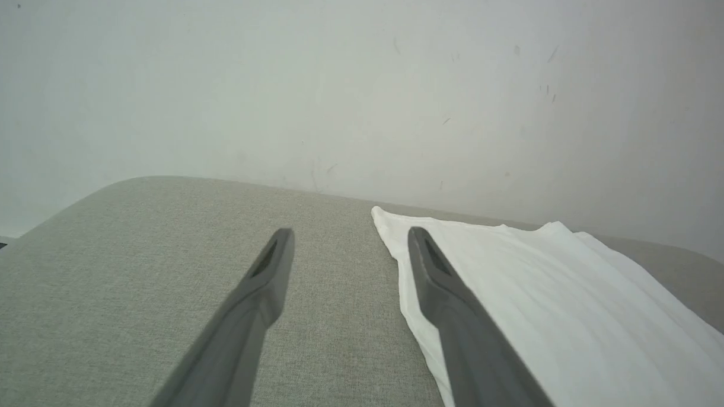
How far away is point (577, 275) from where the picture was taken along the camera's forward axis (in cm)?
34.2

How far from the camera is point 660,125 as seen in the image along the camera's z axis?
1.737 ft

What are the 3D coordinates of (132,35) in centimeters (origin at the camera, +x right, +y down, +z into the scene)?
(-38.5, -28.1, 46.5)

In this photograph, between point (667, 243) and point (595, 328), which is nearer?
point (595, 328)

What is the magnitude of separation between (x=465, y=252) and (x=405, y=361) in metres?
0.171

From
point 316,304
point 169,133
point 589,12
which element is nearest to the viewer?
point 316,304

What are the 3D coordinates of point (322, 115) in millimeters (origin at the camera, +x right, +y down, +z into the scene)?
(-72, -161, 530)

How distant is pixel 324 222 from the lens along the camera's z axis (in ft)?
1.211

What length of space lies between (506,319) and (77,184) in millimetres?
835

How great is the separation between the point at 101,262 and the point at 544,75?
657 millimetres

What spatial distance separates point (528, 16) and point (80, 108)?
2.658 ft

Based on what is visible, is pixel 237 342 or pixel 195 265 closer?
pixel 237 342

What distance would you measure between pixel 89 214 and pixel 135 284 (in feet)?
0.549

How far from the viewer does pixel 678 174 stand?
57.9cm

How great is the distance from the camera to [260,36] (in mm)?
467

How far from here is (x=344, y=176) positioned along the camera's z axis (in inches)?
23.22

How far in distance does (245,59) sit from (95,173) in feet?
1.385

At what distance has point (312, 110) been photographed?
1.725 feet

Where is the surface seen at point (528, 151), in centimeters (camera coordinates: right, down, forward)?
(32.1, -10.1, 56.0)

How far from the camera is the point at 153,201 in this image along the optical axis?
369 mm

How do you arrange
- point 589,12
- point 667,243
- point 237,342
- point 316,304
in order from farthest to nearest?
1. point 667,243
2. point 589,12
3. point 316,304
4. point 237,342

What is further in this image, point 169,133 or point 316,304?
point 169,133

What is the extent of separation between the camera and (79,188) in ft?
2.023
